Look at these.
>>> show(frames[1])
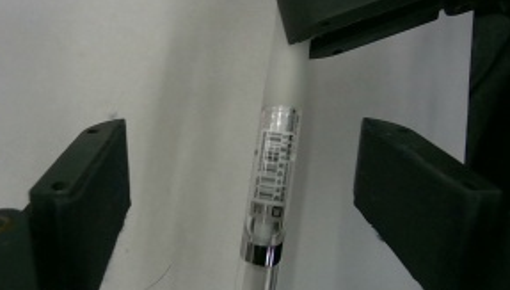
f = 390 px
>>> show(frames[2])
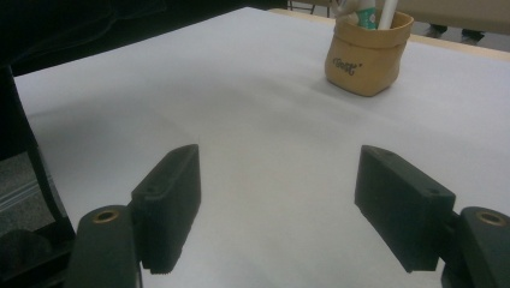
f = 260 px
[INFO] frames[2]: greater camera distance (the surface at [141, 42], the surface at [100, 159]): surface at [141, 42]
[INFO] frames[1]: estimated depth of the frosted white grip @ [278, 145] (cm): 10.3
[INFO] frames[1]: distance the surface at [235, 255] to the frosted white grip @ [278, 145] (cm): 8.2
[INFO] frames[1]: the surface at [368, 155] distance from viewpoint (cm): 10.2
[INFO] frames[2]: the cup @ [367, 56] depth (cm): 27.3
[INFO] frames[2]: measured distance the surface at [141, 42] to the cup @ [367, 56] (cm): 41.3
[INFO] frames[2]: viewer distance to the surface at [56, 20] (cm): 23.3
